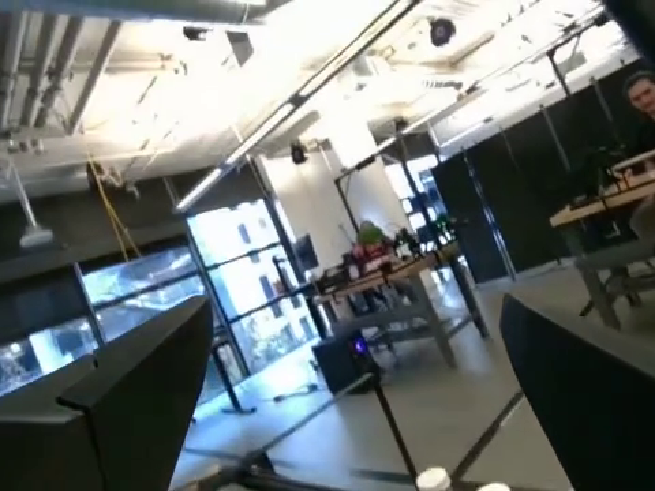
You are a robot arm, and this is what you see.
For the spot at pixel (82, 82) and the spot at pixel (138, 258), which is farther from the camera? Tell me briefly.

The spot at pixel (138, 258) is the more distant one.

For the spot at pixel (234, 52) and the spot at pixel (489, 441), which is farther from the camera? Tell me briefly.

The spot at pixel (234, 52) is the more distant one.

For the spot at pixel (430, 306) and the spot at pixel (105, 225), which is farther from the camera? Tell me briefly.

The spot at pixel (105, 225) is the more distant one.

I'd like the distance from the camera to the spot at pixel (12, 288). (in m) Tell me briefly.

4.23 m or so.

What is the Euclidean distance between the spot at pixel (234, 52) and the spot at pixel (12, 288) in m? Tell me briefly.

Looks like 3.10 m.

